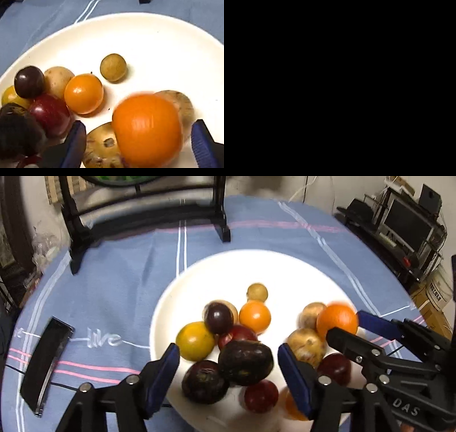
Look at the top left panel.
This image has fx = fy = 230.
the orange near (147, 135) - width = 4.0 cm
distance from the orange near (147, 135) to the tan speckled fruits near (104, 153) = 4.1 cm
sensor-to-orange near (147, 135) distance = 12.2 cm
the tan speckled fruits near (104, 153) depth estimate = 14.4 cm
